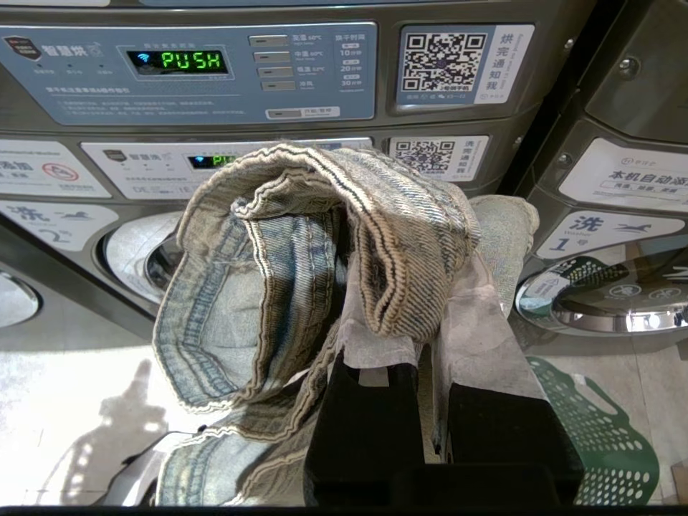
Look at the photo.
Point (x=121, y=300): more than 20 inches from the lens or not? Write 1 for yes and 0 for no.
1

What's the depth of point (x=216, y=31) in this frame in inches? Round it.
13 inches.

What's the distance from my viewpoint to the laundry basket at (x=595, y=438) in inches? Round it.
44 inches.

